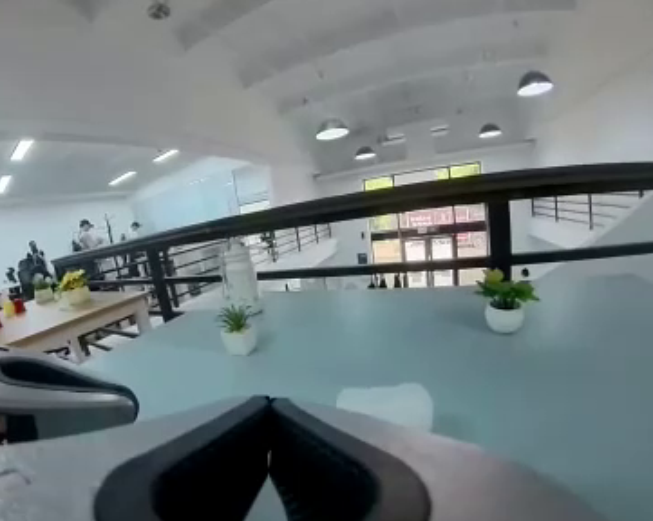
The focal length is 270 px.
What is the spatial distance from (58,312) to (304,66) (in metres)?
4.81

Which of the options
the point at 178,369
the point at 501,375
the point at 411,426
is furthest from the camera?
the point at 178,369

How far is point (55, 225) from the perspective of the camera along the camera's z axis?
13.551 ft

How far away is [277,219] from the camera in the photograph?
917 mm

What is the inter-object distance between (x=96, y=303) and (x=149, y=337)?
0.76 metres

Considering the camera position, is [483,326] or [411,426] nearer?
[411,426]

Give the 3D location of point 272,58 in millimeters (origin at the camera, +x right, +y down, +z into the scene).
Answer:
(-748, -3262, 3784)

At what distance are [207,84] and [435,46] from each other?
3.71m

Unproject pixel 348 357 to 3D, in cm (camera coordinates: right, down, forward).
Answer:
(3.7, 15.2, 42.3)

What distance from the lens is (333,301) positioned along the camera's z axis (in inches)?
27.49

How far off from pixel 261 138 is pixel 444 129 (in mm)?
3938

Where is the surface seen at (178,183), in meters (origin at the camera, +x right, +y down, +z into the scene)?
(-3.463, -1.869, 5.752)

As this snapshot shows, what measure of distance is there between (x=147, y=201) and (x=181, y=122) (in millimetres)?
3332

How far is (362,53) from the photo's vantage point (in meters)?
3.90

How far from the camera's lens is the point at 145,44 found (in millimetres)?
2442

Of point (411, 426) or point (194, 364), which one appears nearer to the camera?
point (411, 426)

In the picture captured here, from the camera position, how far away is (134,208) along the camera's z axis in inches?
226.31

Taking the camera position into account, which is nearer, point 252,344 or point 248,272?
point 252,344

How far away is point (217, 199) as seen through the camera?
5757mm

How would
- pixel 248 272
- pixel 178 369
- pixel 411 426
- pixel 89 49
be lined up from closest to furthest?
pixel 411 426, pixel 178 369, pixel 248 272, pixel 89 49

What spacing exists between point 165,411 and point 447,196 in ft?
2.61

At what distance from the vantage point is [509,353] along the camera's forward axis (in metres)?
0.36

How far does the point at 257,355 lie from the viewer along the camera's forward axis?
45.3cm
